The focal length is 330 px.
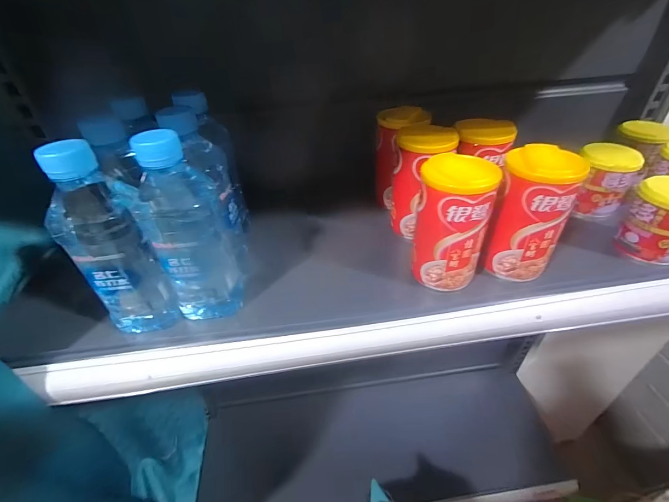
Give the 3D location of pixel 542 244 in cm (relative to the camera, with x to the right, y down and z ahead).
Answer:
(19.6, -0.6, 31.5)

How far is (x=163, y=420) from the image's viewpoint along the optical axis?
2.274 feet

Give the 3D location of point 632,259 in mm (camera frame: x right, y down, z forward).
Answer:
(330, 9, 369)

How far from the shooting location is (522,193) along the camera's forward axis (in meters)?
0.29

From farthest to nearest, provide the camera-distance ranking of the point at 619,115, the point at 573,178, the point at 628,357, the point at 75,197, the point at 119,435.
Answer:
the point at 628,357, the point at 119,435, the point at 619,115, the point at 573,178, the point at 75,197

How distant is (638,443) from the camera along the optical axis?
4.107 ft

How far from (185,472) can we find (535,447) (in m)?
0.90

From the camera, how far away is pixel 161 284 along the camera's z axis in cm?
30.0

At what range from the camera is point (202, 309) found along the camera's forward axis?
32.9cm

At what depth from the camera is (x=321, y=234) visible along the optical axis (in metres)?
0.44

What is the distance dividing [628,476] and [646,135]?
4.902ft

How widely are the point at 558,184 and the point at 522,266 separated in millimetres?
89

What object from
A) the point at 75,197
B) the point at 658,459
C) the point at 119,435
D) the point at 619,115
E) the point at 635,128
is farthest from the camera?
the point at 658,459

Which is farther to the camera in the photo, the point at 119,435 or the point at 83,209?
the point at 119,435

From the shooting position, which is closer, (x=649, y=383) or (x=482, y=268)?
(x=482, y=268)

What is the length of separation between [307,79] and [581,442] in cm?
182.2

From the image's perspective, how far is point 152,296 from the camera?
30.0 centimetres

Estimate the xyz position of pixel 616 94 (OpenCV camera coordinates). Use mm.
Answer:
(446, -247, 529)

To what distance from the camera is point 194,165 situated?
309 mm

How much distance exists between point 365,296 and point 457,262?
0.12 metres

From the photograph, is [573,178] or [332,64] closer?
[573,178]

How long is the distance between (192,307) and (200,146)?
0.501 ft

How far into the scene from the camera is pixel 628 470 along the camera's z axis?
1283mm
